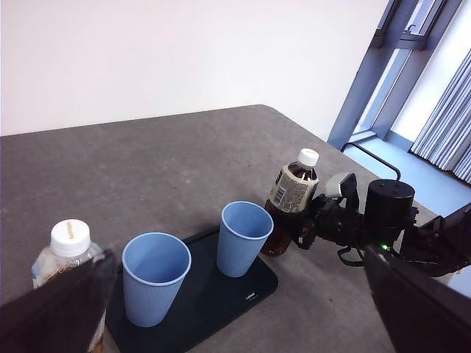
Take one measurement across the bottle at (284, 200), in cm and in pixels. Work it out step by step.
Physical size ≈ 6.3 cm
Edges: (269, 195), (304, 207)
Apparent size = sqrt((304 - 269)^2 + (207 - 195)^2) = 37 px
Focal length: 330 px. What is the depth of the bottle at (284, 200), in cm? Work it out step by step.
Distance from the camera = focal length * physical size / apparent size = 330 * 6.3 / 37 = 56.2 cm
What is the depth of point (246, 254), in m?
0.526
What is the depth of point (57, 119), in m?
0.768
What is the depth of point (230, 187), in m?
0.780
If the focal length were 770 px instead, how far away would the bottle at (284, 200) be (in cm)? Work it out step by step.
Distance from the camera = focal length * physical size / apparent size = 770 * 6.3 / 37 = 131.1 cm
